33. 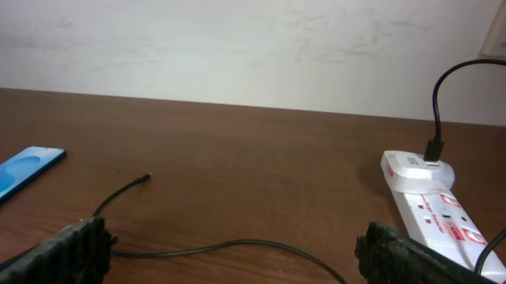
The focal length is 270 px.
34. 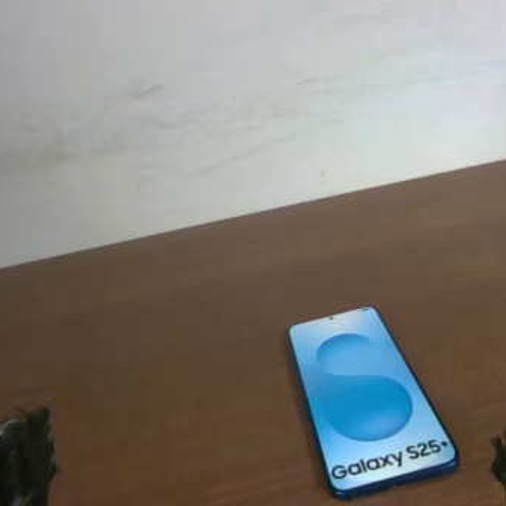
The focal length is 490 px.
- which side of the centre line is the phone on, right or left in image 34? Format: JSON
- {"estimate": "right"}
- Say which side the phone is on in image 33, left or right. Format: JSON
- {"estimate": "left"}
